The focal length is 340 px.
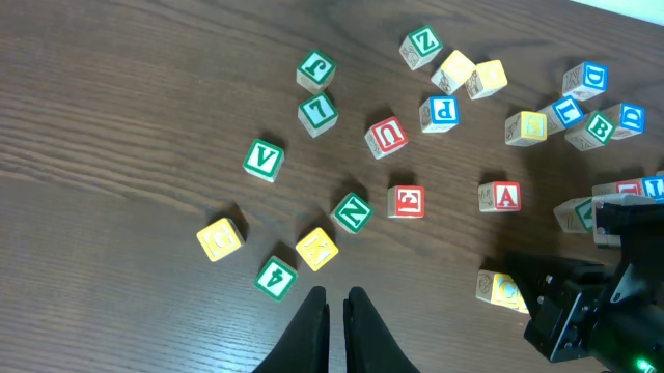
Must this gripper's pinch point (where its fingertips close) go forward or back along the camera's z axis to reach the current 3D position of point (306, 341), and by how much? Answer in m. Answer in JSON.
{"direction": "back", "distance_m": 0.031}

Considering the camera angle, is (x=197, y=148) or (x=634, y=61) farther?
(x=634, y=61)

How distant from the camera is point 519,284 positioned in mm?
320

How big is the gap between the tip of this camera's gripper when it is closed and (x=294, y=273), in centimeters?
22.2

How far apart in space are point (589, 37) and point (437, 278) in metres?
0.364

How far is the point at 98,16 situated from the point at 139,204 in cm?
20.6

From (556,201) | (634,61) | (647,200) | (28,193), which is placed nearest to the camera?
(647,200)

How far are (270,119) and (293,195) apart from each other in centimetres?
8.4

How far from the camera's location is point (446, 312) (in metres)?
0.352

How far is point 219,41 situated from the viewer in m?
0.363

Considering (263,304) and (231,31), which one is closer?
(263,304)

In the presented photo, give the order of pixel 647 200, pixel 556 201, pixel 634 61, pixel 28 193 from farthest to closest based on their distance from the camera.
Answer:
1. pixel 634 61
2. pixel 556 201
3. pixel 28 193
4. pixel 647 200

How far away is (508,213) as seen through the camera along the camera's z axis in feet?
1.232

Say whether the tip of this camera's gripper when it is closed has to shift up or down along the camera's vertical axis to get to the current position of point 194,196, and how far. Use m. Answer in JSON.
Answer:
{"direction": "up", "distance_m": 0.024}

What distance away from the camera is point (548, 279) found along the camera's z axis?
0.283 m

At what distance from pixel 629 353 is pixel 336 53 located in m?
0.360

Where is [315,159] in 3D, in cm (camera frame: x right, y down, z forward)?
(-2.0, -2.9, 35.7)

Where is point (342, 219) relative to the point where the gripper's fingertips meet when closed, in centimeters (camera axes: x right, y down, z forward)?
(0.9, -0.3, 22.6)

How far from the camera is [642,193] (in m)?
0.365

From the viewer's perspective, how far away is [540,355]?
0.358 meters

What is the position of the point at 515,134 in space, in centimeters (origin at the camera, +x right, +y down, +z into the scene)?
(20.0, -5.8, 37.1)

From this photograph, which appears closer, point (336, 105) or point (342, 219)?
point (342, 219)

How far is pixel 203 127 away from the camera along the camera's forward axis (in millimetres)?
348

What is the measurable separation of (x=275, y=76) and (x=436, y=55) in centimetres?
18.7

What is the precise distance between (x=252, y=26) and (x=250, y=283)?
27.5cm

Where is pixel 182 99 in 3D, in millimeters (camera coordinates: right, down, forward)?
(-158, -90, 349)

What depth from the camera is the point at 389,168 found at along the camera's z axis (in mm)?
366
